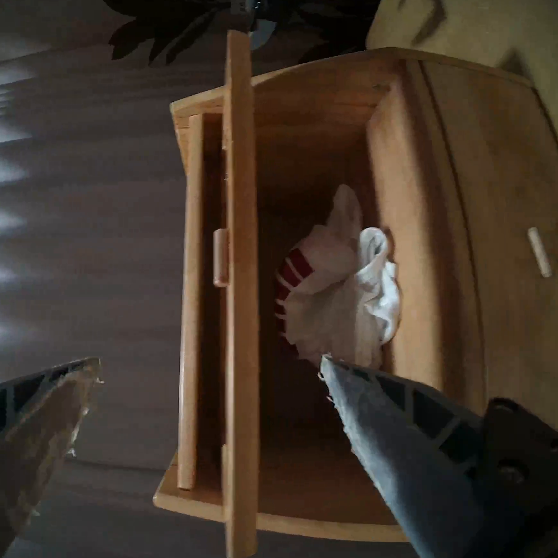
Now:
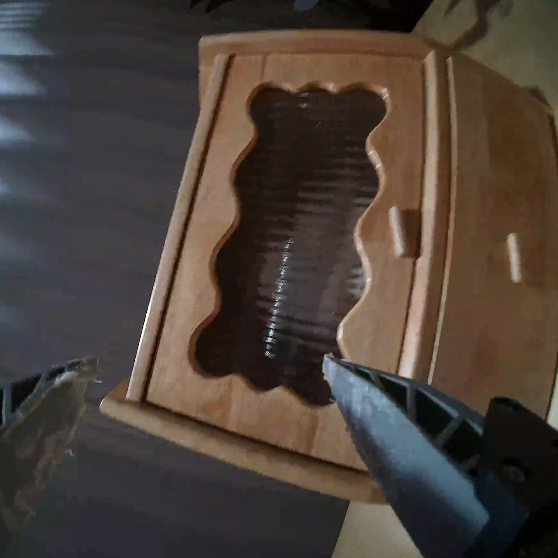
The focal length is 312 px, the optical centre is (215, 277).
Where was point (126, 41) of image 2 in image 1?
[97, 110]
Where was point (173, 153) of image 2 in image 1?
[166, 205]
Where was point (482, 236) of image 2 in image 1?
[504, 238]
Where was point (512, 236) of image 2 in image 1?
[532, 230]
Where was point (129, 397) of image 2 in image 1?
[180, 486]
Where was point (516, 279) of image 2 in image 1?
[546, 274]
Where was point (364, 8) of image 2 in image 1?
[314, 22]
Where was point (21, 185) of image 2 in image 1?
[26, 268]
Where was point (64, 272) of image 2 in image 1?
[85, 344]
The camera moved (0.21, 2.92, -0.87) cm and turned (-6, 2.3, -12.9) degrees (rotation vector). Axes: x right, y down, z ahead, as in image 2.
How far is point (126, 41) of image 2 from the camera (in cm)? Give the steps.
Same point in image 1: (97, 110)
Lens distortion: too large to triangulate
Estimated depth ≈ 119.0 cm
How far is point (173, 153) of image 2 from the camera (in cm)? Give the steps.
Same point in image 1: (166, 205)
Lens distortion: small
Corrected for the turn = (166, 205) rotated by (6, -2.3, 12.9) degrees = (173, 158)
Disparity in y = 158 - 153 = 5 px, too small to triangulate
Estimated depth ≈ 113.8 cm
